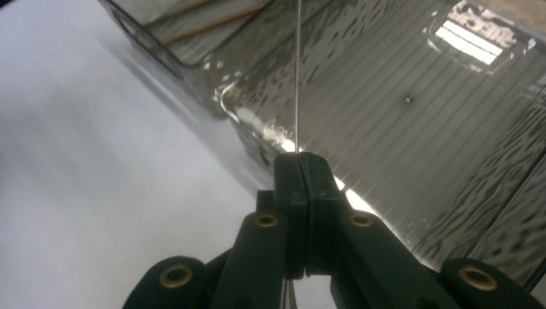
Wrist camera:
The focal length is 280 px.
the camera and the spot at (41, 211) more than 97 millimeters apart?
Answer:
yes
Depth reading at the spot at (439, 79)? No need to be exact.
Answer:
approx. 245 millimeters
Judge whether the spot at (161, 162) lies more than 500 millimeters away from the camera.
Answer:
no
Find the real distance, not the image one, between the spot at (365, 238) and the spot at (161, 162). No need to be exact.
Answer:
approx. 214 millimeters
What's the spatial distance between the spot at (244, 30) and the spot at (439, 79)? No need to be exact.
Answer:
approx. 177 millimeters
